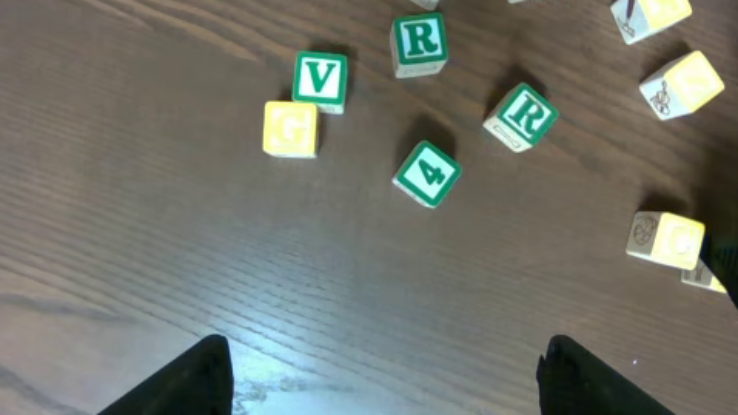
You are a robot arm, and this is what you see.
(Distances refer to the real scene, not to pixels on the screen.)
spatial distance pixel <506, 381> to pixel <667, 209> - 16.0 cm
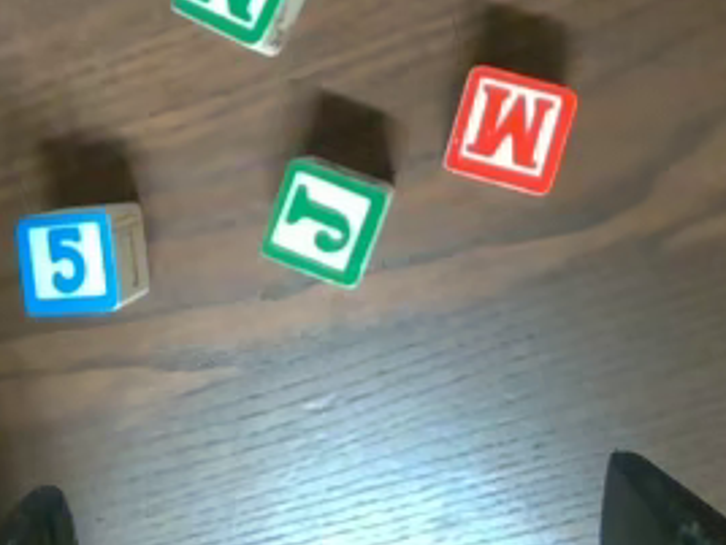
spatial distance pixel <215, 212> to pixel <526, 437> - 12.4 cm
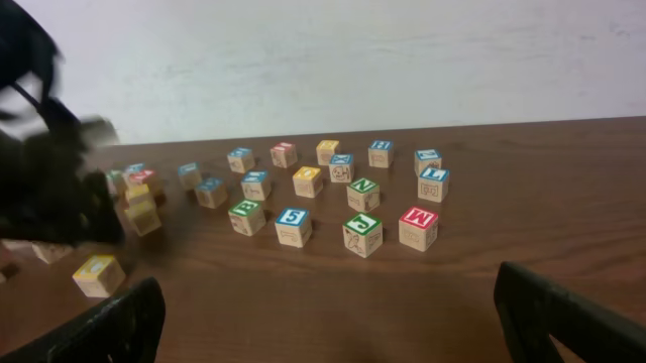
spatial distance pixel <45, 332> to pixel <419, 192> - 42.1 cm
